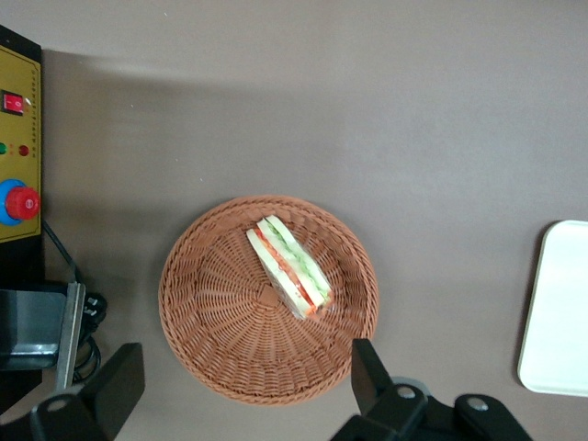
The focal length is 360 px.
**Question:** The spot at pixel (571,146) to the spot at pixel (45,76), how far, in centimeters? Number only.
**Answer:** 74.5

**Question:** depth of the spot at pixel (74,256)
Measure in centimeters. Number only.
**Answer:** 52.5

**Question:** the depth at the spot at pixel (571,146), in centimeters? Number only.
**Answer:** 50.2

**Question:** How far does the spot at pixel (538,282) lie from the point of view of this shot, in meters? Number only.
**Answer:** 0.525

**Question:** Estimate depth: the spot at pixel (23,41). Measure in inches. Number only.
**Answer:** 17.5

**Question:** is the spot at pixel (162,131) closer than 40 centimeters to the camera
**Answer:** No

